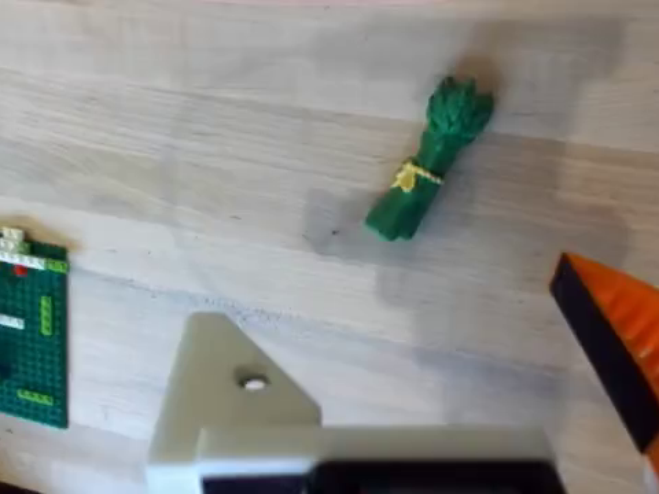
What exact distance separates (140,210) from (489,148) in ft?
0.771

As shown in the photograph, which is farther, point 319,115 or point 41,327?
point 41,327

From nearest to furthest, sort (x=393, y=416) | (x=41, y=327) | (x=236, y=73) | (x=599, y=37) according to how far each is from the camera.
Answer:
(x=599, y=37) < (x=236, y=73) < (x=393, y=416) < (x=41, y=327)

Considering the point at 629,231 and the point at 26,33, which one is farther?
the point at 26,33

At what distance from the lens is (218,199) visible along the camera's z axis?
0.336 meters

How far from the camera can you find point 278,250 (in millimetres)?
336

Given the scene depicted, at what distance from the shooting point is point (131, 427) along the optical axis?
1.313 ft

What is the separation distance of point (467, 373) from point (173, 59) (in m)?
0.280

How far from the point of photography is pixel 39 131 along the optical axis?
352mm

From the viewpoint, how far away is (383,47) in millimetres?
293

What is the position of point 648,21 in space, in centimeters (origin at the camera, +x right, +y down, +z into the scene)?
(16.6, -11.7, 26.4)

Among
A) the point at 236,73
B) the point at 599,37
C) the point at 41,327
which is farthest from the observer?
the point at 41,327

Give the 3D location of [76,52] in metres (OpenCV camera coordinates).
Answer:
(-0.170, -0.130, 0.333)

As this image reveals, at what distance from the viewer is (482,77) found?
28.6 centimetres

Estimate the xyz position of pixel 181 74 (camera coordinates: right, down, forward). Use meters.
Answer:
(-0.095, -0.111, 0.321)

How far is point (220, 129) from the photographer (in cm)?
32.5

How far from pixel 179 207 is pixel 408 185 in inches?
6.28

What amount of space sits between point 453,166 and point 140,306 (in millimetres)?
244

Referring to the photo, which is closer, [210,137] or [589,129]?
[589,129]

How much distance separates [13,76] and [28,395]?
25.3 cm

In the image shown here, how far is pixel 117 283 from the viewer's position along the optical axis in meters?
0.369

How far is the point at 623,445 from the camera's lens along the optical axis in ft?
1.057

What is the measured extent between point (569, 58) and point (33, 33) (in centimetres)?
33.9
